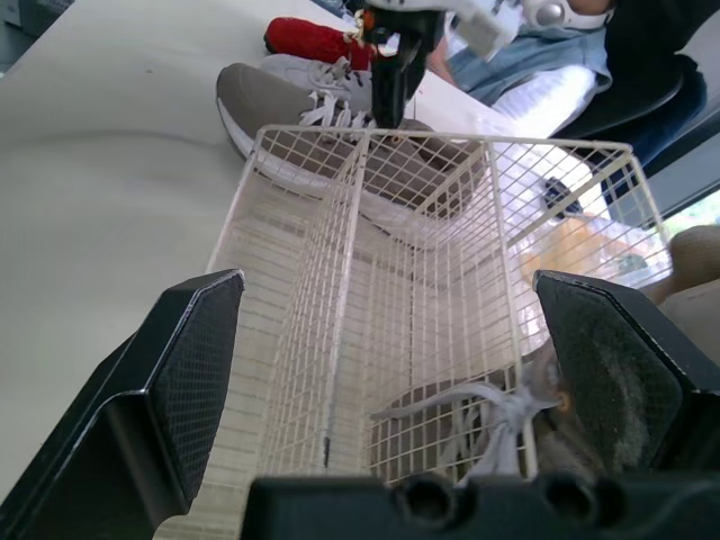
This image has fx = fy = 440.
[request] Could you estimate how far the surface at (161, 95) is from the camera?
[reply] about 38 centimetres
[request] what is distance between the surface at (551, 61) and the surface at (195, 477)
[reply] about 99 centimetres
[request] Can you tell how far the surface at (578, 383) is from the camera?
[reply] about 8 centimetres
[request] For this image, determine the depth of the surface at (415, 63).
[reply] about 31 centimetres
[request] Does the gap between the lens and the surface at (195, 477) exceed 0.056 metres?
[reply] yes
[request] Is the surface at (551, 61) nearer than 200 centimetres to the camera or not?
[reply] yes
